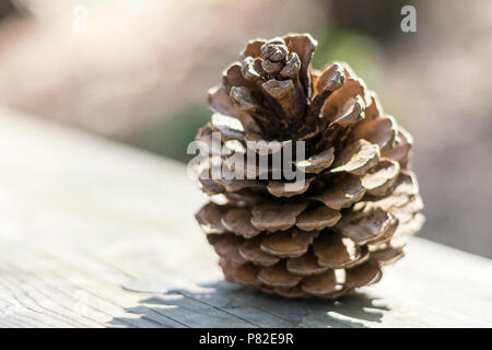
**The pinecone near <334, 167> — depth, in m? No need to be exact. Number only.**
0.25

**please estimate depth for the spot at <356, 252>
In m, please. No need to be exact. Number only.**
0.25

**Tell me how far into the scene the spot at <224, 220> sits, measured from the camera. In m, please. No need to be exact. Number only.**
0.26

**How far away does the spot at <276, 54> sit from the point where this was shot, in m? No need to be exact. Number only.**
0.24

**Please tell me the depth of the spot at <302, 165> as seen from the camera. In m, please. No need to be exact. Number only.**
0.24

